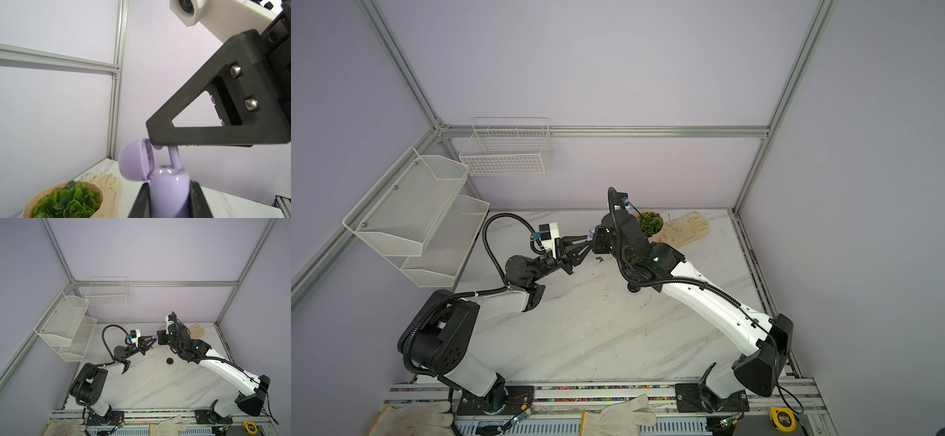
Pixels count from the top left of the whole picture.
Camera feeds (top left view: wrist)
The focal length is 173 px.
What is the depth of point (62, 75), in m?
0.534
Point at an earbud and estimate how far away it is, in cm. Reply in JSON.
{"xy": [174, 157], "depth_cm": 9.6}
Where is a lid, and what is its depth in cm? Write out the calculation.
Position in the image: (134, 162)
Edge pixels: (118, 163), (153, 158)
Apparent size = √((153 - 118)² + (163 - 158)²) = 35 px
Physical size ≈ 1.9 cm
Distance from the camera = focal length · physical size / apparent size = 173 · 1.9 / 35 = 9.4 cm
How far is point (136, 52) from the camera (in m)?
0.776
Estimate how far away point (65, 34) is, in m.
0.526
